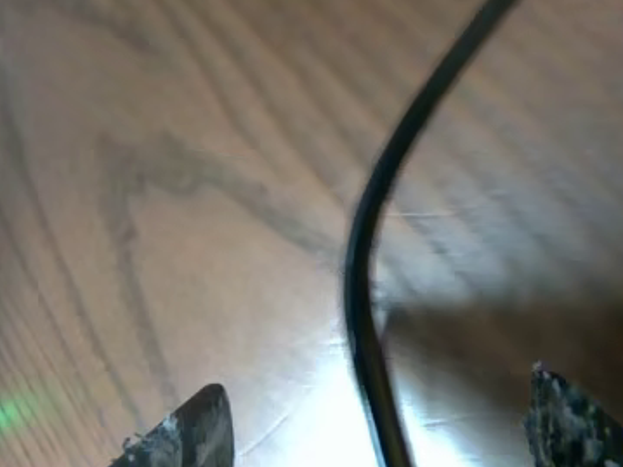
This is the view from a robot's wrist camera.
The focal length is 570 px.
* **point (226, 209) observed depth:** 0.142 metres
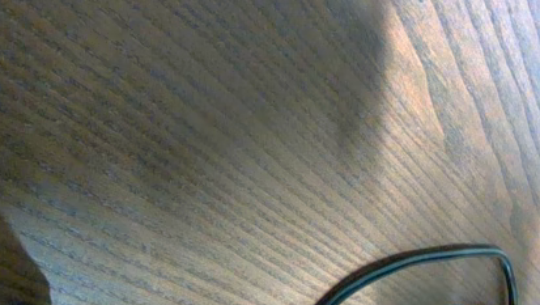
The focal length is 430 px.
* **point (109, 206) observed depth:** 0.097 metres
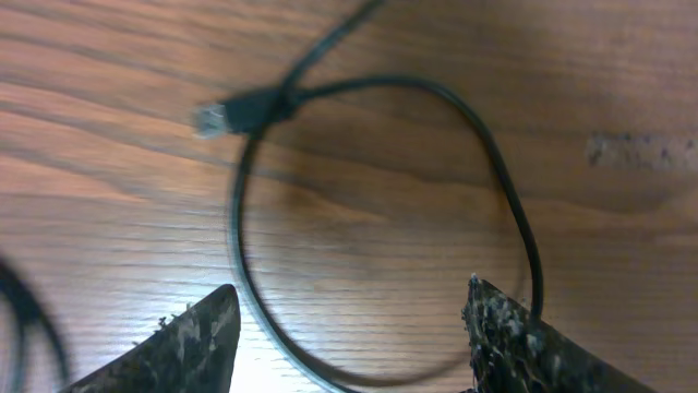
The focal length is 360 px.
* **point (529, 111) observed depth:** 0.169 metres
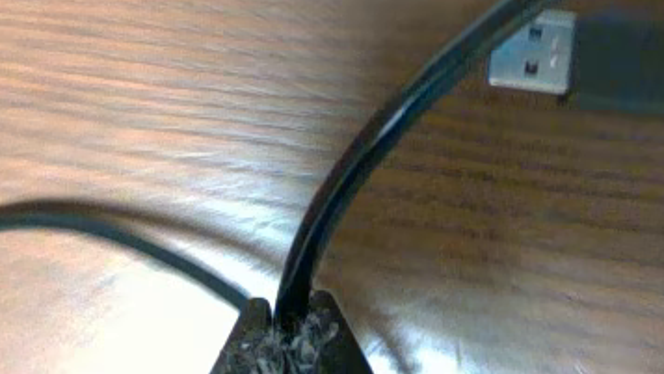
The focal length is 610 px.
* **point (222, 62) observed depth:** 0.118 metres
